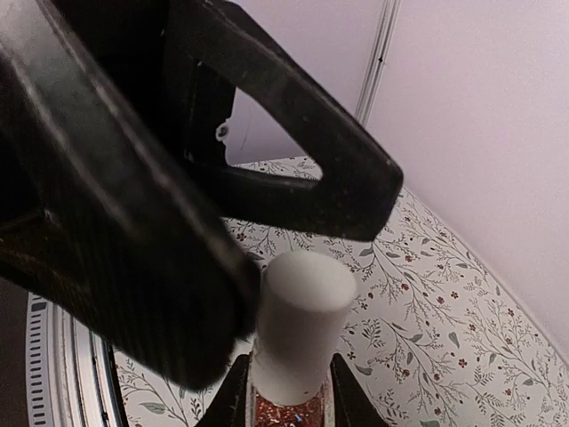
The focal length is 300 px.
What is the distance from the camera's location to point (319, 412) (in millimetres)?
61

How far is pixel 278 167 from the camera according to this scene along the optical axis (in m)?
0.73

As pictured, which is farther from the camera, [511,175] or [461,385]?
[511,175]

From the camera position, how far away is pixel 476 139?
562 millimetres

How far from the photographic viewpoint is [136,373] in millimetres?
319

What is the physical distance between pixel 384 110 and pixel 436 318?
0.58m

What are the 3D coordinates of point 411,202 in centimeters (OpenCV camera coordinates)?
(31.1, -2.2, 70.7)

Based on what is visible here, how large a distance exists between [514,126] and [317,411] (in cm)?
64.9

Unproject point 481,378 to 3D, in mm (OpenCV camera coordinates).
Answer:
(313, 267, 362)

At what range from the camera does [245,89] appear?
6.3 centimetres

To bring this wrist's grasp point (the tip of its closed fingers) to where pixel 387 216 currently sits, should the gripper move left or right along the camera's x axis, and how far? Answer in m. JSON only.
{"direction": "right", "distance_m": 0.018}

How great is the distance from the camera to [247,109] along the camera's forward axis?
2.324 ft

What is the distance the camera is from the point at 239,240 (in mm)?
530

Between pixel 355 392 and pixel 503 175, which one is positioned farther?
pixel 503 175

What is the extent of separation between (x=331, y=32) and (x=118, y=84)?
0.73 metres

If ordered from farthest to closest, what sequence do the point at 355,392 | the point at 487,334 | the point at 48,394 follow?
the point at 487,334
the point at 48,394
the point at 355,392

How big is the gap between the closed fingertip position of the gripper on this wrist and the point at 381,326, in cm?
38.9

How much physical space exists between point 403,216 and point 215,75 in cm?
64.7

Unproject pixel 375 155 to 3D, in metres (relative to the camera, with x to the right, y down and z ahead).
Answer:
(0.016, -0.010, 0.051)

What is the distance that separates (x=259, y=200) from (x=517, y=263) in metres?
0.67

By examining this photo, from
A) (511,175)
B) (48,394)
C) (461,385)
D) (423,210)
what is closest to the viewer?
(48,394)

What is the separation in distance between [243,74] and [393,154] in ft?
2.66

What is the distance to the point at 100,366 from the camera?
310 millimetres

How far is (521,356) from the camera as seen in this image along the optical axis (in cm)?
39.2

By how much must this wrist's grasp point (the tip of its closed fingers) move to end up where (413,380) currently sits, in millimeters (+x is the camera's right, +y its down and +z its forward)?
(183, 190, 268)

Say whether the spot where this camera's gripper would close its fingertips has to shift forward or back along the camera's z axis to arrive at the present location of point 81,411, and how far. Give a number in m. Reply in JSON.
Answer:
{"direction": "forward", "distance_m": 0.164}

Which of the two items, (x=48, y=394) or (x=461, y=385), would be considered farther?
(x=461, y=385)
